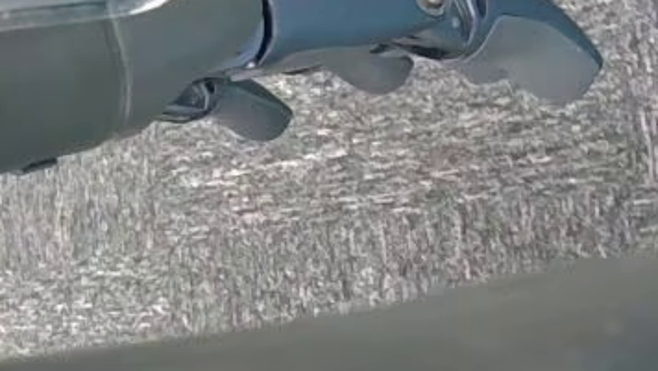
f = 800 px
Point (x=217, y=227) is how far from point (x=616, y=39) (m)? A rough figure will do. Tell me briefly. Answer: 0.30 m or so.
Point (x=559, y=174) is how far from point (x=117, y=226) (m)? A rough figure will do. Tell me briefly. Answer: 0.34 m or so.
Point (x=60, y=268) is how far from point (x=230, y=251) (m)? A rough figure will do. Tell me briefly. Answer: 0.17 m or so.
How far away from the viewer does point (x=616, y=39) sit (m)? A rough figure will do. Tell me briefly. Answer: Point (x=616, y=39) sits about 0.46 m away.
